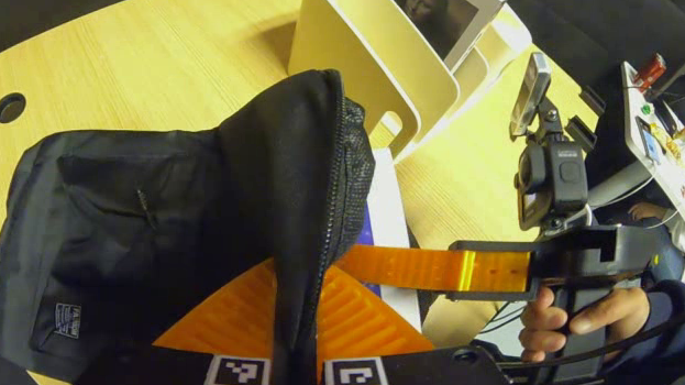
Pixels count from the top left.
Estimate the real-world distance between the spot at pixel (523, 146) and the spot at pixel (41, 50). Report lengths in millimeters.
approximately 856 mm

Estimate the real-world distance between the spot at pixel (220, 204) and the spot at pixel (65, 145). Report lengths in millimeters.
approximately 189 mm

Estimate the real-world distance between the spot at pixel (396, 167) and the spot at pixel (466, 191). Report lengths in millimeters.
approximately 118 mm

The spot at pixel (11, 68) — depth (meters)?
approximately 0.340 m

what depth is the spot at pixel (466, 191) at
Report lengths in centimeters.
approximately 49.6 cm

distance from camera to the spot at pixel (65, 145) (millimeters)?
approximately 287 mm

